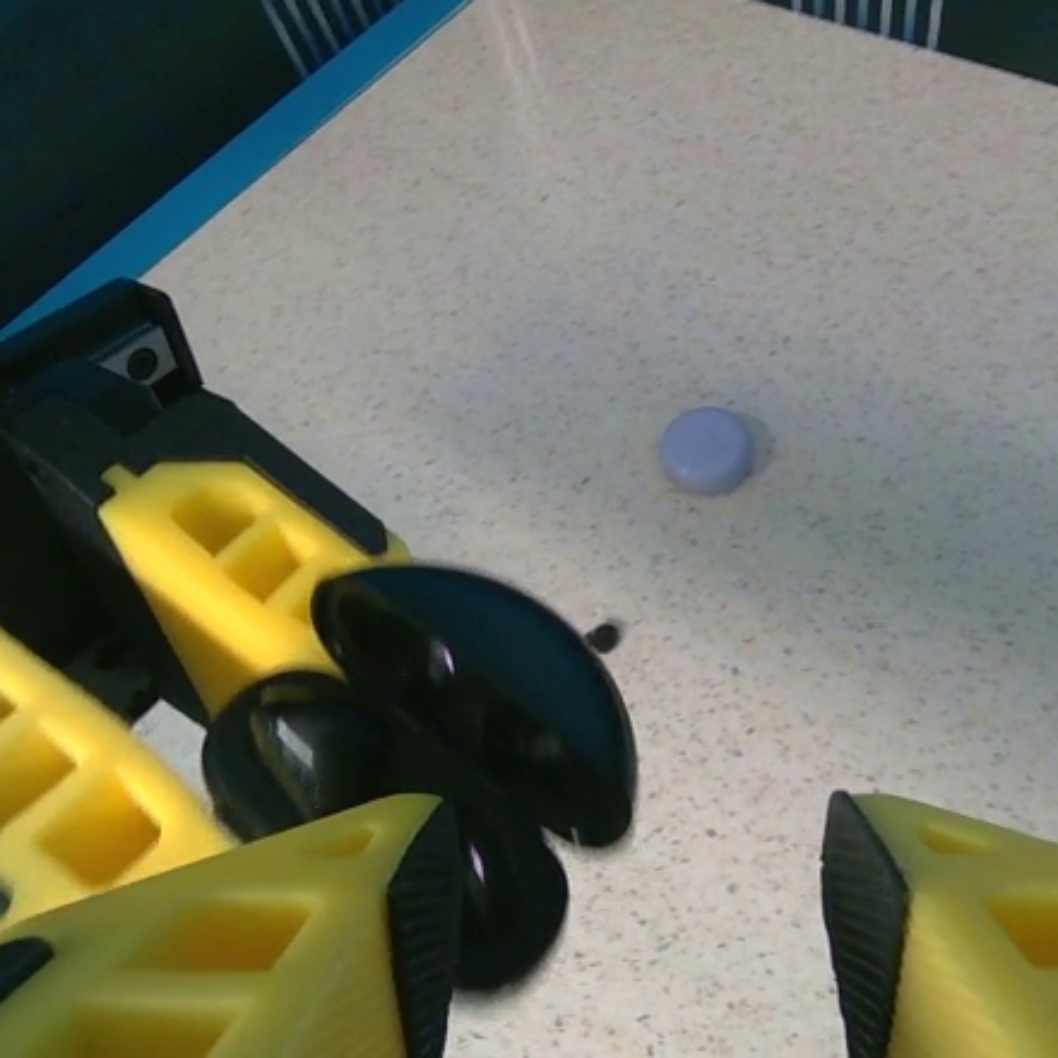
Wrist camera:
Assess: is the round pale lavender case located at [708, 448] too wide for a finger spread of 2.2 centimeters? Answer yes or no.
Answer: Yes
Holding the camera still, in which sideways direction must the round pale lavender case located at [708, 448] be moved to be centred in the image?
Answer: Left
